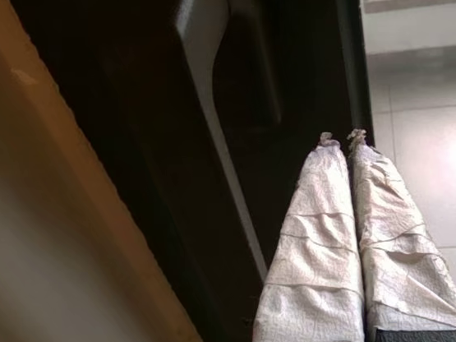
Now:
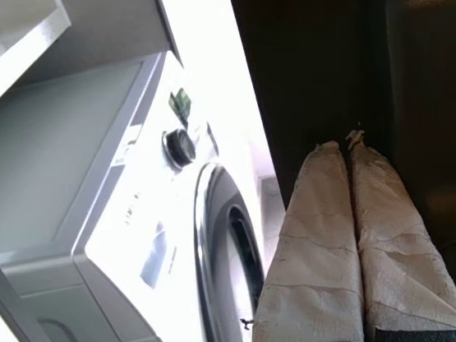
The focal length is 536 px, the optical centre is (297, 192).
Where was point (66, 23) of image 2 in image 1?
out of view
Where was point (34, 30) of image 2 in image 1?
out of view
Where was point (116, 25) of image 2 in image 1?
out of view
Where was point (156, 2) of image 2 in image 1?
out of view
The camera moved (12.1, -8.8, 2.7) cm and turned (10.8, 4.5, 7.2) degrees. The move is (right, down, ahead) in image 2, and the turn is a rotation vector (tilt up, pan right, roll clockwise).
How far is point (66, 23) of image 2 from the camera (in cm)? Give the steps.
In image 1: out of view, so can't triangulate
Depth ≈ 108.4 cm
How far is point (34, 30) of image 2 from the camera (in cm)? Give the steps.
In image 1: out of view, so can't triangulate
Depth ≈ 97.4 cm
